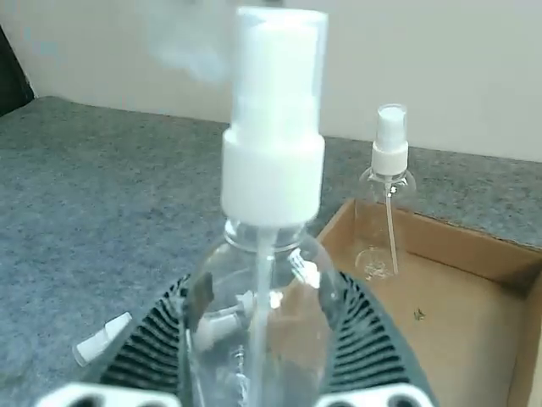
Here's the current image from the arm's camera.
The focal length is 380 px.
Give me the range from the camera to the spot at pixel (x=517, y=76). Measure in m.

0.378 m.

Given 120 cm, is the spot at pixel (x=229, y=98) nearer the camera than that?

Yes.

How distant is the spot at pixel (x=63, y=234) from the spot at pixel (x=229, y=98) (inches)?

10.6 in.

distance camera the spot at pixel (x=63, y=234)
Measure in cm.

38.6 cm.

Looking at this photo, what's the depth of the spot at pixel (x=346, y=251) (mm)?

331 mm.

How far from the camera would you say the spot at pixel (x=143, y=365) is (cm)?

8.3 cm.

